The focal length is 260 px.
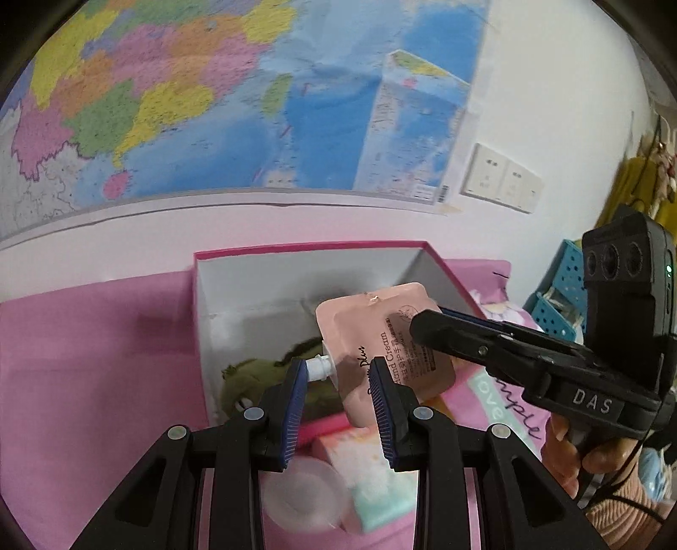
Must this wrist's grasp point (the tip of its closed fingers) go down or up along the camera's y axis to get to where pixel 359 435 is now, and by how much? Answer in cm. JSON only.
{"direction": "down", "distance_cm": 7.3}

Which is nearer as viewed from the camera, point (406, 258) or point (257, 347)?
point (257, 347)

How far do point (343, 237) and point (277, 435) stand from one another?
29.8 cm

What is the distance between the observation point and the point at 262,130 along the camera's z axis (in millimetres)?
211

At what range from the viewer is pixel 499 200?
0.378m

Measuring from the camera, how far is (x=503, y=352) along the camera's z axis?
0.304 feet

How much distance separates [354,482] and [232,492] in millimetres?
141

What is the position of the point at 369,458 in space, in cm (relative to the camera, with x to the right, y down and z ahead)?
(2.2, 12.1, 16.6)

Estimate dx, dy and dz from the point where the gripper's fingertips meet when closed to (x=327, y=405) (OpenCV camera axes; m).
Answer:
(-0.010, 0.051, 0.061)

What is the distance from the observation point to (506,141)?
0.981 feet

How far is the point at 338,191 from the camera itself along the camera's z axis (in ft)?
0.952

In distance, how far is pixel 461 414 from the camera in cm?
26.6

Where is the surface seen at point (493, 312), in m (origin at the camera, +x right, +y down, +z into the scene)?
(0.294, 0.029, 0.437)

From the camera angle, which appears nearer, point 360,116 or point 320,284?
point 360,116

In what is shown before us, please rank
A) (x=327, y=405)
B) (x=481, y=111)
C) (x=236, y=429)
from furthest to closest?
(x=481, y=111) > (x=327, y=405) > (x=236, y=429)

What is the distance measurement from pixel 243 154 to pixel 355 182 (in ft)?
0.441

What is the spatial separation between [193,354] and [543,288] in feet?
3.237

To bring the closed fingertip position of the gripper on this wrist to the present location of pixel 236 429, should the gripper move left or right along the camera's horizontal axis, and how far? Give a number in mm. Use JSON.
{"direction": "left", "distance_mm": 32}

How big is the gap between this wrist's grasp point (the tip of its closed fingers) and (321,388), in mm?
76

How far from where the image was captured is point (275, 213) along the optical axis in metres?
0.281

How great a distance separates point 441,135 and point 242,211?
268 millimetres

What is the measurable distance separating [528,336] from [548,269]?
79.2 cm

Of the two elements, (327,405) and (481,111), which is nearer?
(327,405)

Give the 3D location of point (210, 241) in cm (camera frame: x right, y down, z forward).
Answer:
(-15.1, -6.4, 27.3)

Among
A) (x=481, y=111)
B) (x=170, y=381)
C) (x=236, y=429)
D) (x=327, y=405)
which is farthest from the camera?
(x=481, y=111)

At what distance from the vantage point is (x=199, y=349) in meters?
0.166

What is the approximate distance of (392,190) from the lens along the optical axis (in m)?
0.313
